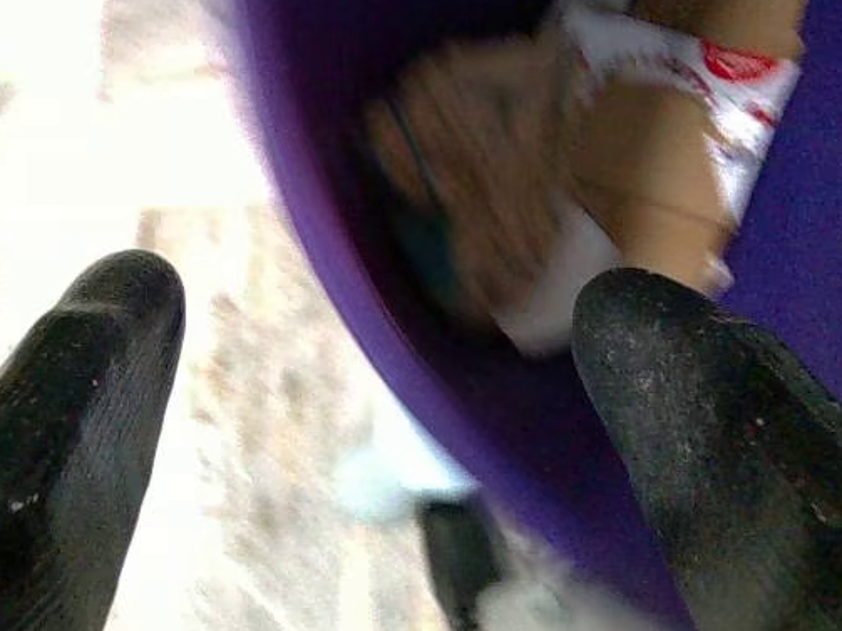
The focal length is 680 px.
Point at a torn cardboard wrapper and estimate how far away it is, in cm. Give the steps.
Location: (675, 128)
Opposite edges: (591, 79), (769, 143)
Size in the image = sqrt((769 - 591)^2 + (143 - 79)^2) = 189 px
Physical size: about 8.3 cm
Distance = focal length * physical size / size in the image = 680 * 8.3 / 189 = 29.9 cm
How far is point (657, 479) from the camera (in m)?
0.08
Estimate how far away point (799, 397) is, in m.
0.07
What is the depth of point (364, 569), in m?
0.60
